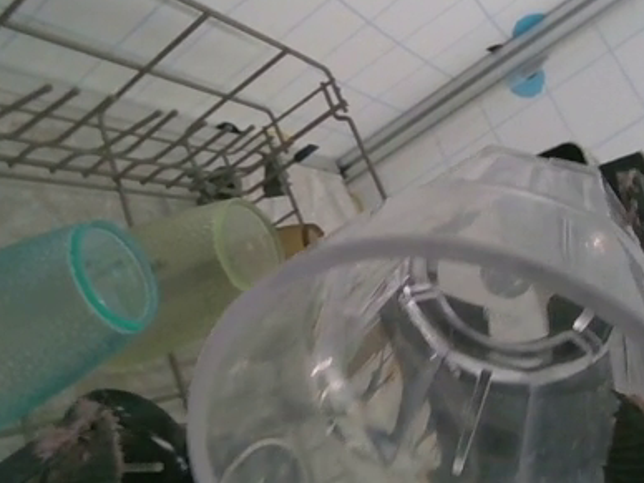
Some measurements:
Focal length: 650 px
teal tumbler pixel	(9, 327)
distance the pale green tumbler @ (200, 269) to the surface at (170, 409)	16.3 cm
